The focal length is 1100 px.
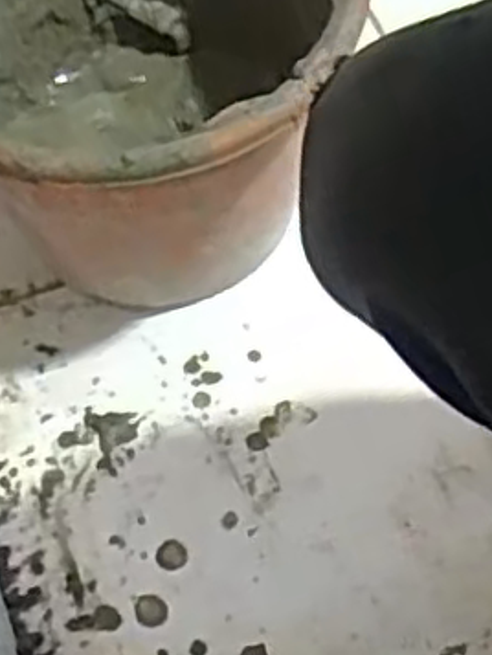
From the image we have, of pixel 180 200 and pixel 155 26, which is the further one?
pixel 155 26

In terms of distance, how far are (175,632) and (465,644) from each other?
15.8 cm

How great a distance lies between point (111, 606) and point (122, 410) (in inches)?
4.98

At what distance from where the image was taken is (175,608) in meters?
0.606

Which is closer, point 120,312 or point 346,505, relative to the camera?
point 346,505

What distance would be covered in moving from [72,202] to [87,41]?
207 millimetres

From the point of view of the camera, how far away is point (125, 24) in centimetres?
77.4

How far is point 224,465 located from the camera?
0.653m

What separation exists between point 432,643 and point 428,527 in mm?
67

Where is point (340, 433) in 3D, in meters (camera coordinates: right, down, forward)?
(0.057, 0.064, 0.658)

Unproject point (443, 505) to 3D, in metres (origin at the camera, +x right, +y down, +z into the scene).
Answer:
(0.113, 0.103, 0.630)

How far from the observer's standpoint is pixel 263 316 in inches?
27.88

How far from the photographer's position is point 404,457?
0.646 meters

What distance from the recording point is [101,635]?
0.602m

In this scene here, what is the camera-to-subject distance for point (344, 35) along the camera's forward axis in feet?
1.871

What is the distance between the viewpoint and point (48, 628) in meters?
0.605

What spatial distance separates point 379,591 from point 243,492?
0.098 m

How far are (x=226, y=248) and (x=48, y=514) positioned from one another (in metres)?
0.190

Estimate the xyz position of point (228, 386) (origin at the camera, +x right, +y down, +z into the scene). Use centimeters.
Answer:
(-1.1, 3.7, 68.3)

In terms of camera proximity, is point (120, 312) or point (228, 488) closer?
point (228, 488)

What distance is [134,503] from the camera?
0.643 meters
